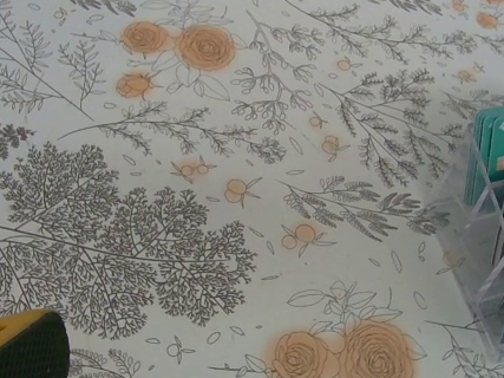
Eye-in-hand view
Is it false that the card holder at pixel (471, 230) sits right of the photo's centre?
=> no
Would the part of the card holder at pixel (471, 230) survive a crop that discards the left half of the image?
=> yes
